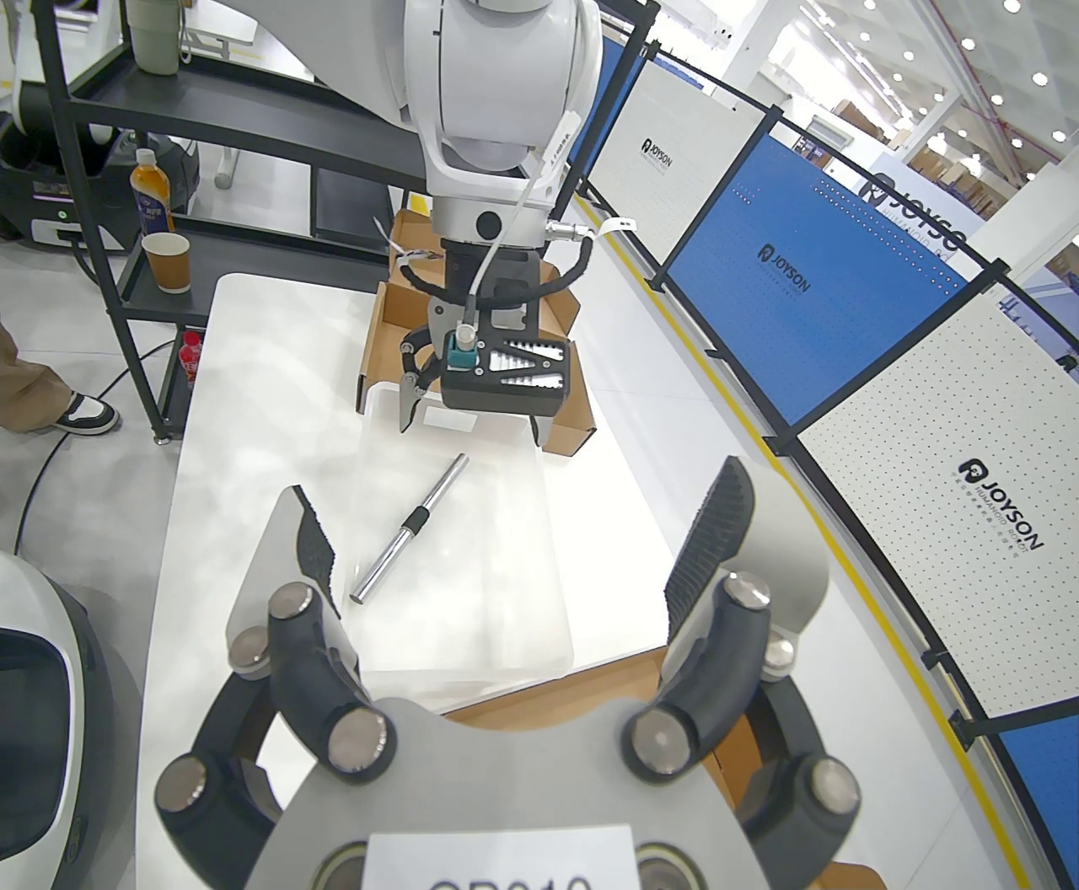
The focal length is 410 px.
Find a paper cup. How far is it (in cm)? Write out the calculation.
Location: (166, 249)
Endpoints: (165, 232), (167, 292)
Size in the image = √((167 - 165)² + (292 - 232)²) = 60 px
Real size ≈ 10.4 cm
Distance = focal length · real size / size in the image = 410 · 10.4 / 60 = 71.1 cm
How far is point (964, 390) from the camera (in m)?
1.361
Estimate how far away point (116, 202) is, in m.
1.086
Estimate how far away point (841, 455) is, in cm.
172.3
